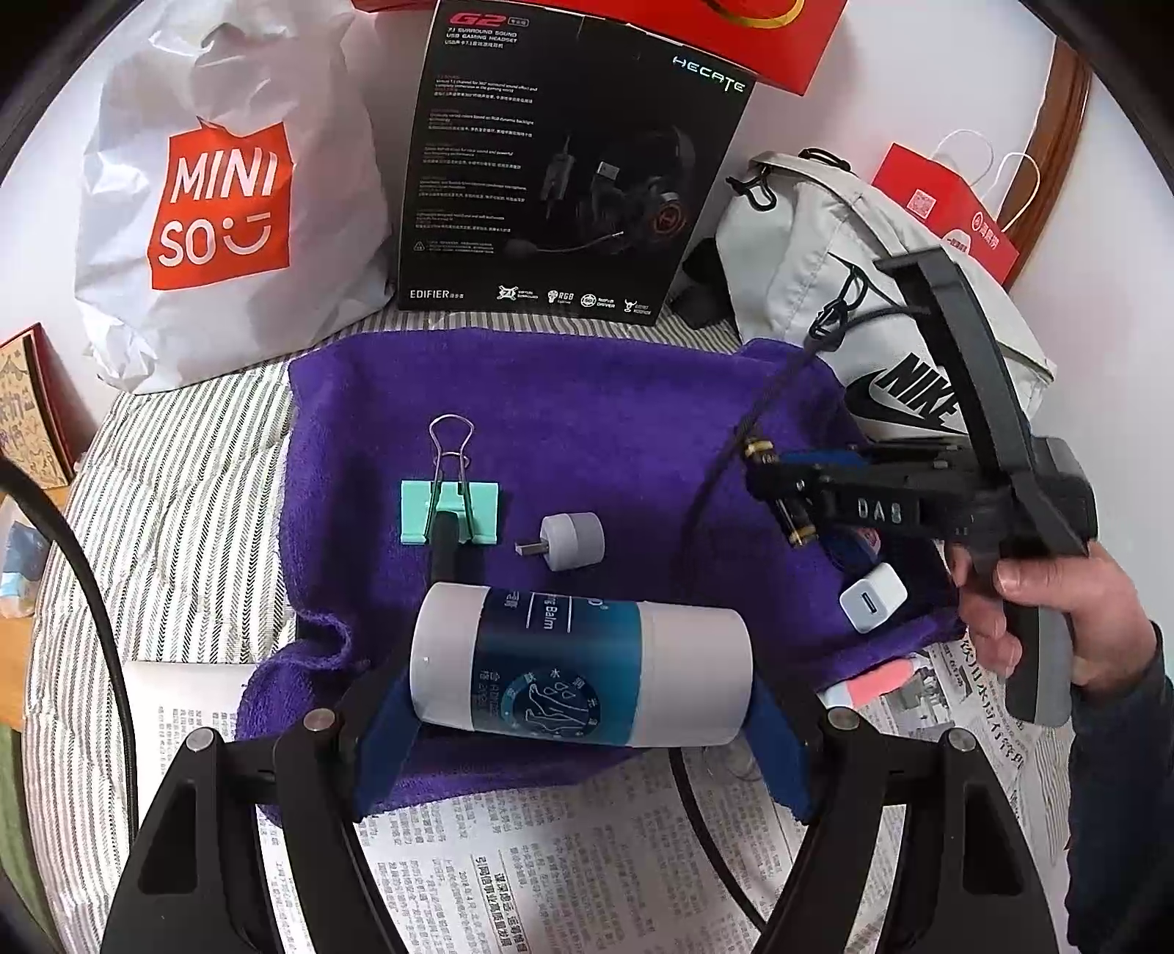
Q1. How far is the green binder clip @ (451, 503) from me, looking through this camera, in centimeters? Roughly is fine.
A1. Close to 18 centimeters.

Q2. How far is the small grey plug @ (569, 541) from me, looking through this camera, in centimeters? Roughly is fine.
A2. Close to 18 centimeters.

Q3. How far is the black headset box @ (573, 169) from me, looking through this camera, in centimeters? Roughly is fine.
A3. Close to 23 centimeters.

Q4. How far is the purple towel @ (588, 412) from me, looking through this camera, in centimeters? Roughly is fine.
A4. Close to 26 centimeters.

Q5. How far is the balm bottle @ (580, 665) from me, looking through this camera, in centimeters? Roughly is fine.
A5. Close to 9 centimeters.

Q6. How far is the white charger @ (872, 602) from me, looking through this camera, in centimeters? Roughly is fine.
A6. Close to 20 centimeters.

